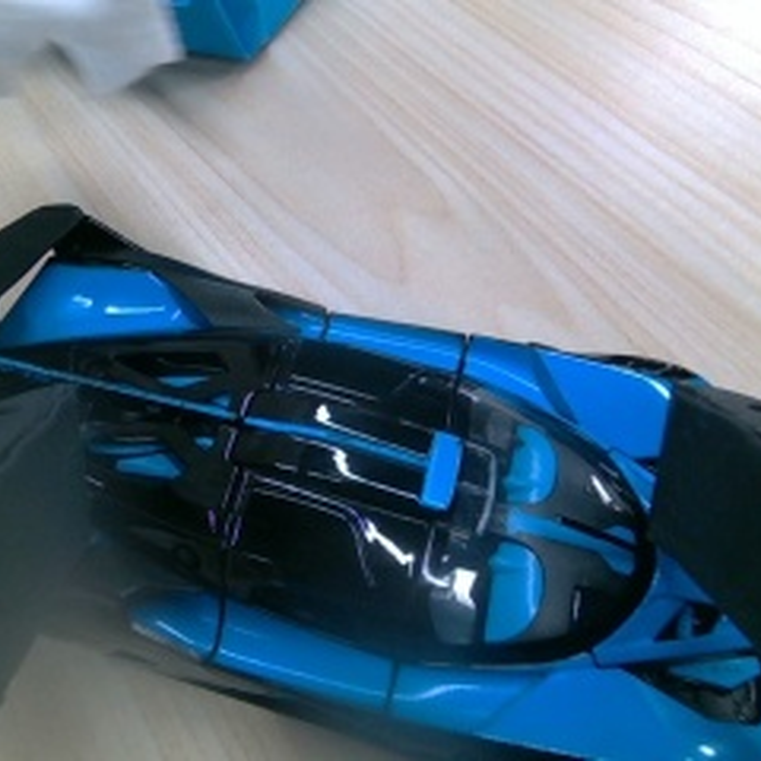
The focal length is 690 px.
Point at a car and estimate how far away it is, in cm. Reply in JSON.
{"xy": [372, 553], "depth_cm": 9.2}
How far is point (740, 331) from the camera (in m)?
0.144
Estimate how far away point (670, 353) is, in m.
0.142
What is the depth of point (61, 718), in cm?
11.1
